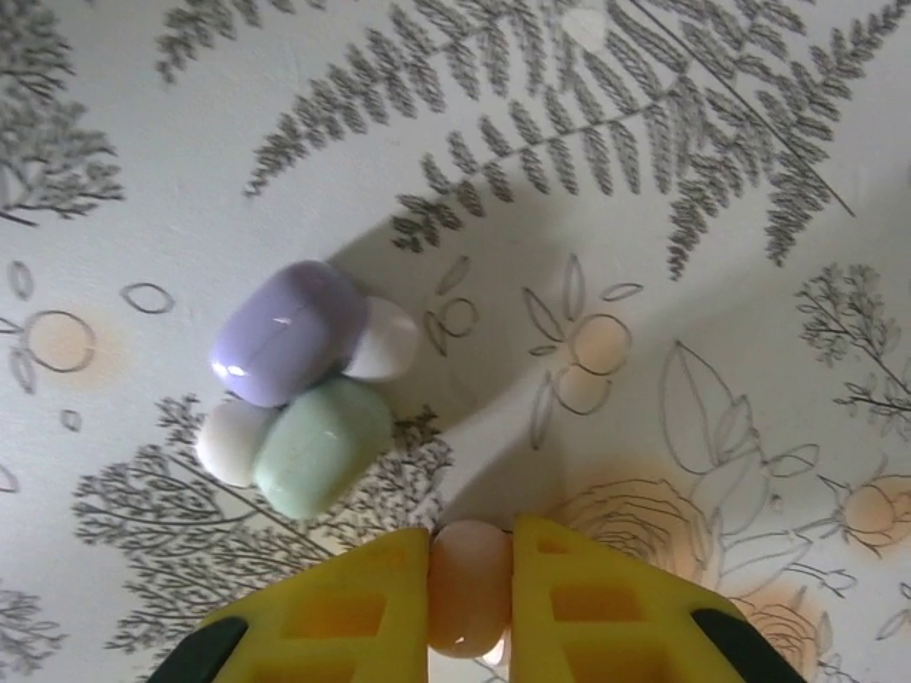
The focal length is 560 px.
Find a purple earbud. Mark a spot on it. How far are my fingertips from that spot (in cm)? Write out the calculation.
Where the fingertips would meet: pixel (466, 552), depth: about 9.3 cm
Purple earbud: pixel (291, 332), depth: about 7.0 cm
Ahead = object depth - fingertip depth = 7.0 - 9.3 = -2.3 cm
Right of the fingertips: about -2.3 cm
Down from the fingertips: about -3.7 cm
Distance = sqrt(ahead^2 + right^2 + down^2) = sqrt((-2.3)^2 + (-2.3)^2 + (-3.7)^2) = 4.9 cm
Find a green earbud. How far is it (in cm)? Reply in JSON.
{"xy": [323, 444], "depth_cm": 7.5}
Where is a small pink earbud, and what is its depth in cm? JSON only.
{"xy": [467, 592], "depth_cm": 8.5}
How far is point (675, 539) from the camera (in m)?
0.104
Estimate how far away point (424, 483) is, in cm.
9.3
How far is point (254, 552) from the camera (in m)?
0.090
